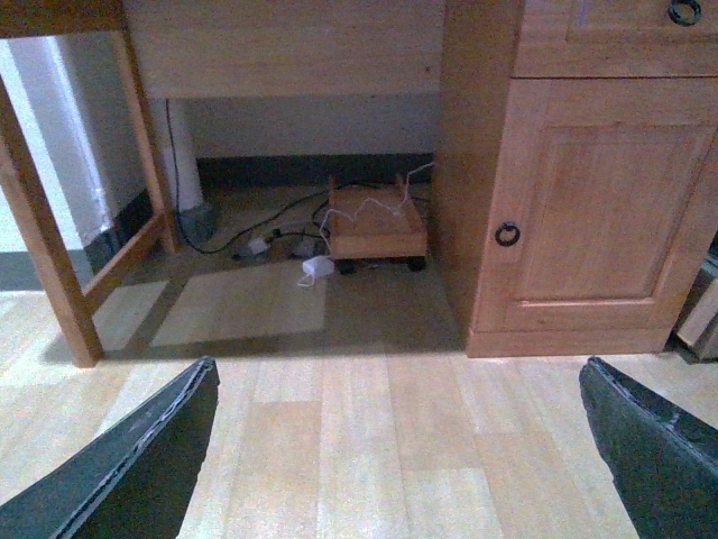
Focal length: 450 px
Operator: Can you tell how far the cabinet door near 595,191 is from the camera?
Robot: 74.5 cm
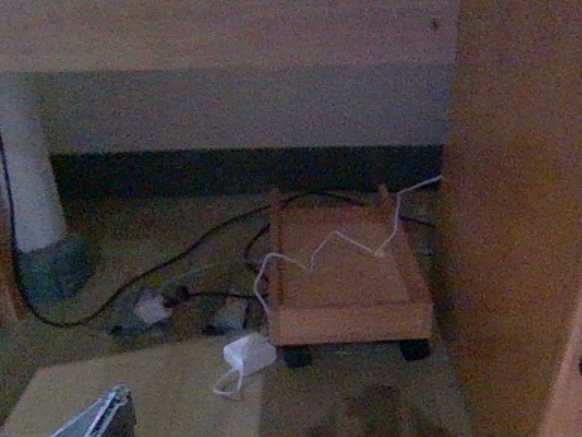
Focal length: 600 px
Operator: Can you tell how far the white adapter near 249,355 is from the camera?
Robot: 92.2 cm
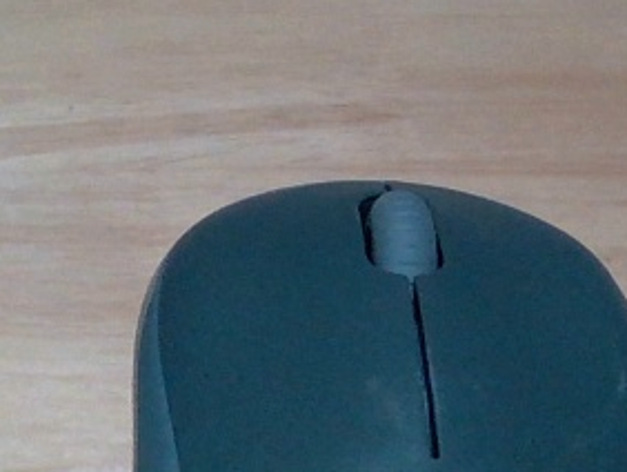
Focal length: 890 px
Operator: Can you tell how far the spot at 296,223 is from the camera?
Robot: 10.0 cm
